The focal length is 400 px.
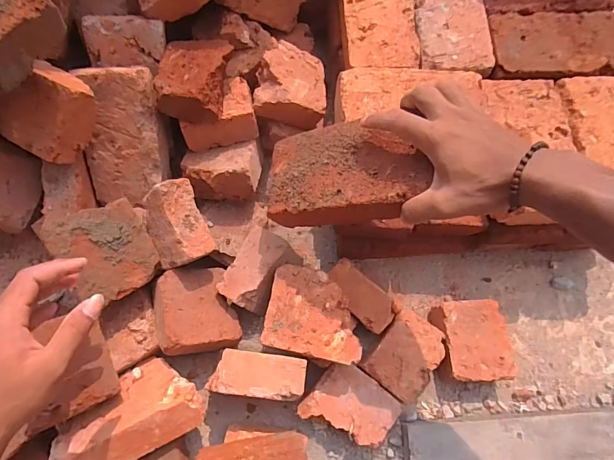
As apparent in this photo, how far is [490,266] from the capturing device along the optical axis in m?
0.621

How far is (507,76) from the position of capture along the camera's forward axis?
22.27 inches

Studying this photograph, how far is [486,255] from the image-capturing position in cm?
62.2

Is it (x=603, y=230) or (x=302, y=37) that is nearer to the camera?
(x=603, y=230)

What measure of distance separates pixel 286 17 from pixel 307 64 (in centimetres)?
11.4

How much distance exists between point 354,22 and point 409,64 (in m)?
0.101

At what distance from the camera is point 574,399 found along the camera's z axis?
56.6cm

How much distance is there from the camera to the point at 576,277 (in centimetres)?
62.5

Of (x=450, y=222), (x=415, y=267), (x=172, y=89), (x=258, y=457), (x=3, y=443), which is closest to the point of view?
(x=3, y=443)

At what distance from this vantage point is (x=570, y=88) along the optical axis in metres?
0.558

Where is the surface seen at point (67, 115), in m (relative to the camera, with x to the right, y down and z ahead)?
(-0.278, -0.133, 0.443)

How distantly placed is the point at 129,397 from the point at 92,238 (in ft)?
0.636

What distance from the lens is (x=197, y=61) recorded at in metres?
0.508

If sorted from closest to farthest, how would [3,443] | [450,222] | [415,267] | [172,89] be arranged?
[3,443] < [172,89] < [450,222] < [415,267]

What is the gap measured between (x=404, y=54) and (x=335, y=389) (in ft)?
1.504

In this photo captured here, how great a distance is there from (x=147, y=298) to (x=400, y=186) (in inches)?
14.03

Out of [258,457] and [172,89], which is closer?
[258,457]

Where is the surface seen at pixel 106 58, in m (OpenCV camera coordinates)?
(-0.267, -0.229, 0.510)

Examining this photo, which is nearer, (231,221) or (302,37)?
(231,221)

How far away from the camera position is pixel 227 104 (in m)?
0.536

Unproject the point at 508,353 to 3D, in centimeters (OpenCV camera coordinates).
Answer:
(26.2, 16.2, 53.5)

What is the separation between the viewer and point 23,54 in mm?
352

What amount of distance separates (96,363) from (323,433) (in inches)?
11.71
